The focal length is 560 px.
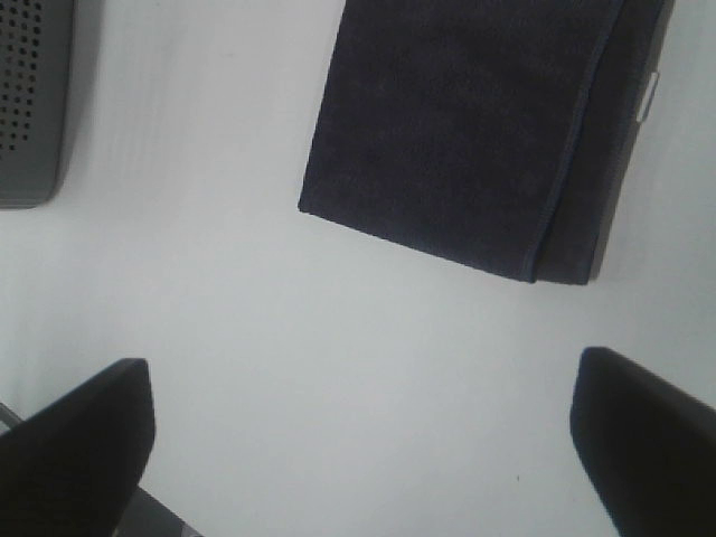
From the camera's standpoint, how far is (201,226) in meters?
0.422

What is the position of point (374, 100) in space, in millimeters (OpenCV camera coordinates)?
(9, -88, 329)

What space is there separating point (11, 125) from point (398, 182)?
0.339m

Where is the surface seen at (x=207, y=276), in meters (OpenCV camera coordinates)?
(-0.113, 0.021, 0.420)

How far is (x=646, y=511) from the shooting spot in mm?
96

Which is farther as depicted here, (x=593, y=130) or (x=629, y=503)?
(x=593, y=130)

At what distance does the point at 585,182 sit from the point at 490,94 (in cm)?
6.5

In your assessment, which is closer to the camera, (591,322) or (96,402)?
(96,402)

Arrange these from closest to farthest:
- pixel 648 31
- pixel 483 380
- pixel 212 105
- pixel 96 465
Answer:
1. pixel 96 465
2. pixel 648 31
3. pixel 483 380
4. pixel 212 105

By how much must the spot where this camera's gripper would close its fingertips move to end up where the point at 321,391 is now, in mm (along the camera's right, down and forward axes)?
(-24, 61, 246)

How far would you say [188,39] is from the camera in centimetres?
42.8

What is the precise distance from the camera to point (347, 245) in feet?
1.168

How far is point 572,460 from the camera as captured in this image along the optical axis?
0.287m

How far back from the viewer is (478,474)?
1.022 ft

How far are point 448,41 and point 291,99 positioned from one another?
121 millimetres

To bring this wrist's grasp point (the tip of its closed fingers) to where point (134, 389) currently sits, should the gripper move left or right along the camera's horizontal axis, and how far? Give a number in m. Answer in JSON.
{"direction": "left", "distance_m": 0.044}

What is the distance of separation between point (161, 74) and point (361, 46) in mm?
191

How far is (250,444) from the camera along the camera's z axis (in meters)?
0.398

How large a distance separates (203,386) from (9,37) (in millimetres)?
314

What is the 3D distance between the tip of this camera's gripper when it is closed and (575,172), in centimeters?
19.6

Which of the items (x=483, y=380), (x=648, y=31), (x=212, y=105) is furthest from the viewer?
(x=212, y=105)

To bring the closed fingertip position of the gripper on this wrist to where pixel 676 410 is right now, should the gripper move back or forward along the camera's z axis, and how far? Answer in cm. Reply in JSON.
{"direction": "back", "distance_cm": 3.0}

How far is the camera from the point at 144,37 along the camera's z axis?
45.3 cm

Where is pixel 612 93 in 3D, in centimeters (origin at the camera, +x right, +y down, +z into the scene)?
(11.8, -7.3, 26.3)

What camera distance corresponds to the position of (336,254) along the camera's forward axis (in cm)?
36.0

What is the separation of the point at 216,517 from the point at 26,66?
387mm

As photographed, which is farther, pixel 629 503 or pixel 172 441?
pixel 172 441
